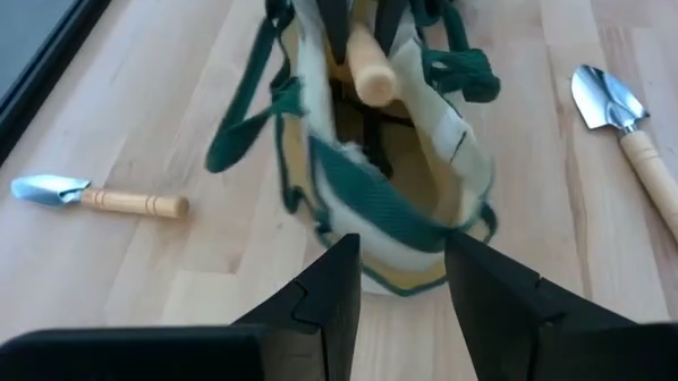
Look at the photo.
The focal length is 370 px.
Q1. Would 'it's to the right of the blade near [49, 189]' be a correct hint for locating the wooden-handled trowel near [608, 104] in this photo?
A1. yes

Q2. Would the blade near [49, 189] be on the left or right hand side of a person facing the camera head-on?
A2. right

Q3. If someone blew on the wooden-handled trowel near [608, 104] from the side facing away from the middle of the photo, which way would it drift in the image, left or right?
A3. left

